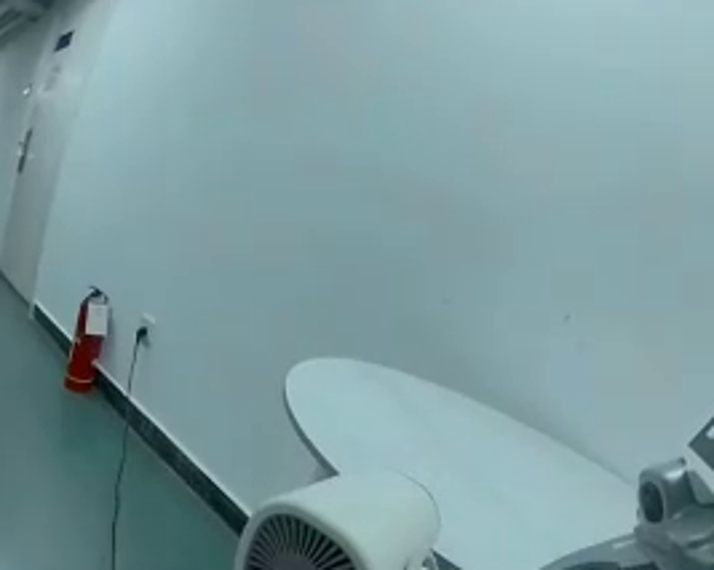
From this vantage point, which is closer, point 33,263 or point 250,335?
point 250,335

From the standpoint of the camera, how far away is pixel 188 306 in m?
1.354

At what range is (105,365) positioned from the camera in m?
1.590

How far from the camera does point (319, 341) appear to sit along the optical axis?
1087mm

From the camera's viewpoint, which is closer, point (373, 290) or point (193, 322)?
point (373, 290)

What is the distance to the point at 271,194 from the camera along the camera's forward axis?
124.2 centimetres

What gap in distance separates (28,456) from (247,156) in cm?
128.7

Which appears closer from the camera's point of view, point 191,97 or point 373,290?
point 373,290

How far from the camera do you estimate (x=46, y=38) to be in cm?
272.7

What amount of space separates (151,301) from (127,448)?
23.77 inches

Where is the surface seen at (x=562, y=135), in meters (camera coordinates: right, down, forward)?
(0.450, -0.333, 0.889)

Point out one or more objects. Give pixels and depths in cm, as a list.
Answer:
- hair dryer [332,531]: 13.9 cm

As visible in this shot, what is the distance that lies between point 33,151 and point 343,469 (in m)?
3.408

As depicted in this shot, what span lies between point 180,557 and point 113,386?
3.047ft

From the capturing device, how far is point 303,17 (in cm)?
129.0

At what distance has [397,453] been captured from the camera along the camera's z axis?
1.263 feet

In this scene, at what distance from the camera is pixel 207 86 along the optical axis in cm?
147.9

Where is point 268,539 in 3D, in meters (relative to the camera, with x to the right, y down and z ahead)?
(-0.034, 0.110, 0.149)
